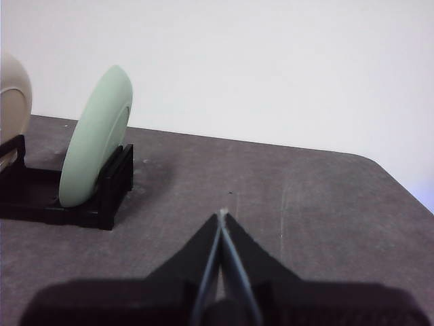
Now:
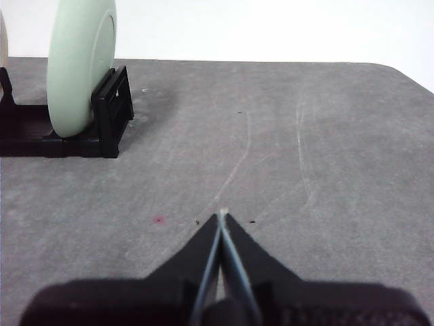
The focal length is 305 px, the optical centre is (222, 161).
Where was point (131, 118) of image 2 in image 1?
[130, 189]
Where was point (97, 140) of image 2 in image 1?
[96, 212]
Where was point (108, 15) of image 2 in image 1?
[126, 107]
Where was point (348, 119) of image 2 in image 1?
[329, 211]
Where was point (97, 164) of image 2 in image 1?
[92, 235]
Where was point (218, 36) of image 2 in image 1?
[218, 117]
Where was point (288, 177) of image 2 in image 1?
hidden
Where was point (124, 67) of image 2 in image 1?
[131, 146]
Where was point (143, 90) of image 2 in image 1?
[144, 161]
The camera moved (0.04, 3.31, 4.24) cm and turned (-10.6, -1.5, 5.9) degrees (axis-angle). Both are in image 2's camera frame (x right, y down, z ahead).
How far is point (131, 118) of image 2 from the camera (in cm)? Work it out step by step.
Same point in image 1: (130, 189)
Lens distortion: small
Without the rotation = (130, 189) rotated by (10.6, 1.5, -5.9) degrees = (139, 141)
Disparity in y = 141 - 118 = 23 px
Pixels from centre = 141 - 161 = -20 px
Depth = (focal length * move down - pixels from centre * move ahead) / disparity = (305 * 3.31 - (-20) * 4.24) / 23 = (1009.55 - (-84.8)) / 23 = 1094.35 / 23 = 47.6 cm
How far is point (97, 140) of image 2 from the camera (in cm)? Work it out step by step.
Same point in image 1: (96, 212)
Lens distortion: small
Without the rotation = (96, 212) rotated by (10.6, 1.5, -5.9) degrees = (110, 167)
Disparity in y = 167 - 140 = 27 px
Pixels from centre = 167 - 161 = 6 px
Depth = (focal length * move down - pixels from centre * move ahead) / disparity = (305 * 3.31 - 6 * 4.24) / 27 = (1009.55 - 25.44) / 27 = 984.11 / 27 = 36.4 cm
